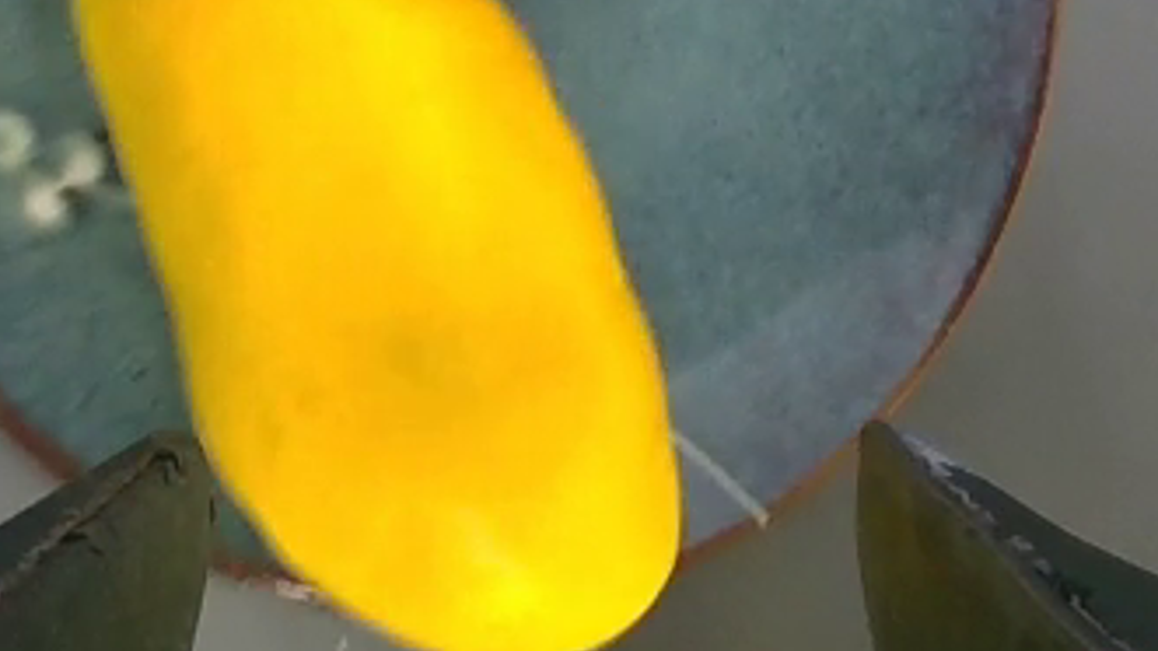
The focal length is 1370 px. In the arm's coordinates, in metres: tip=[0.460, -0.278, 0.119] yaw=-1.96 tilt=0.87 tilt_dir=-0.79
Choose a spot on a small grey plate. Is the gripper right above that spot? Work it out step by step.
Small grey plate: pixel (799, 47)
Going straight down, the gripper lands at: (439, 419)
Offset right in the image: about 0.089 m
Offset up in the image: about 0.053 m
Image right, in the arm's axes = (cos(yaw), sin(yaw)) = (cos(-1.96), sin(-1.96)) = (-0.379, -0.925)
Image up, in the arm's axes = (-sin(yaw), cos(yaw)) = (0.925, -0.379)
Move = offset right * image right + offset up * image up = 0.089 * (-0.379, -0.925) + 0.053 * (0.925, -0.379) = (0.015, -0.102) m
New position = tip + move = (0.460, -0.278) + (0.015, -0.102) = (0.475, -0.380) m
Distance to move = sqrt(0.015^2 + (-0.102)^2) = 0.103 m
Lined up (within 0.02 m)? 0.103 >= 0.02, so no
